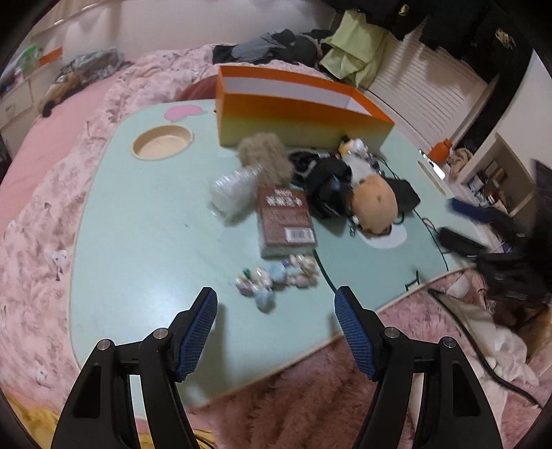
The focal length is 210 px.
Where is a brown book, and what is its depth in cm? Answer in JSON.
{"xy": [286, 221], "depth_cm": 15.7}
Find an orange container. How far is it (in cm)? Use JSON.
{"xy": [297, 114], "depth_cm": 20.4}
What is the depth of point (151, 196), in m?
0.17
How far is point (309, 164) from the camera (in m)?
0.19
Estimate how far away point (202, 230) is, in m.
0.16
